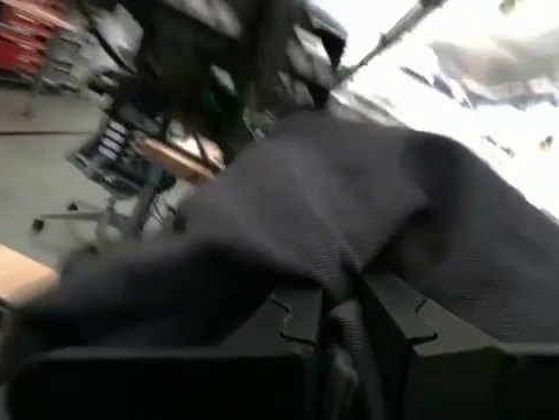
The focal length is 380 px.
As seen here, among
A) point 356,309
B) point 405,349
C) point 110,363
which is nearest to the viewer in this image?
point 110,363

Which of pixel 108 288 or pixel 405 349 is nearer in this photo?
pixel 405 349

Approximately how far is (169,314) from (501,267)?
0.086 metres

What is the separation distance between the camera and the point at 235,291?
0.307 feet

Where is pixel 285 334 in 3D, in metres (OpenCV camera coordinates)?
(0.001, 0.020, 0.061)

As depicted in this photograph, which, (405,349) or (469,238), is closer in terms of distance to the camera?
(405,349)

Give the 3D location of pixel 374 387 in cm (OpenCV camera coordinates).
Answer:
(1.9, 3.5, 7.3)

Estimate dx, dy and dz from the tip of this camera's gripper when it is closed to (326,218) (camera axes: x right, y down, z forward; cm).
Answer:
(-0.2, -1.6, -1.4)

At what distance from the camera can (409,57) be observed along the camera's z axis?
12.201 feet

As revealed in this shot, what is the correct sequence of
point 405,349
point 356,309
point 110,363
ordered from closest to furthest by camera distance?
point 110,363
point 405,349
point 356,309

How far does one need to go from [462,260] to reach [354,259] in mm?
29

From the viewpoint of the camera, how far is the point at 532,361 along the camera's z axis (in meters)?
0.033

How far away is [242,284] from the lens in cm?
9.2

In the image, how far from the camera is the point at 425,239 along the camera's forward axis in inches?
3.91

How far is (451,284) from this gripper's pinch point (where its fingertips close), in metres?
0.033

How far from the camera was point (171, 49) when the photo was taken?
20.4cm

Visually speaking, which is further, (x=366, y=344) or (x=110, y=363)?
(x=366, y=344)

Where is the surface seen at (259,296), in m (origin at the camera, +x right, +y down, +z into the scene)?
(-0.005, 0.021, 0.092)

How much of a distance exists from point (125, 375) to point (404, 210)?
0.266 feet

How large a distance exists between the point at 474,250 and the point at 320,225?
4.1cm

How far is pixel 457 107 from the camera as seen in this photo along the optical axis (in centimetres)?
368.3

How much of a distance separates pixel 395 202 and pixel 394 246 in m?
0.012

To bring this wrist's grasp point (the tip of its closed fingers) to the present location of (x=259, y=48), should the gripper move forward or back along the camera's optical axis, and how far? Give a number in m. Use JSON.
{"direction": "forward", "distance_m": 0.086}

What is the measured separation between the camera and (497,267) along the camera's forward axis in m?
0.093

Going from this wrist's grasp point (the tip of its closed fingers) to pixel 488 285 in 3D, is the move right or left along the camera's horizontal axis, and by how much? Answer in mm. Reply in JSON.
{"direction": "right", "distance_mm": 37}

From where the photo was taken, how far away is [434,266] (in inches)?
3.72
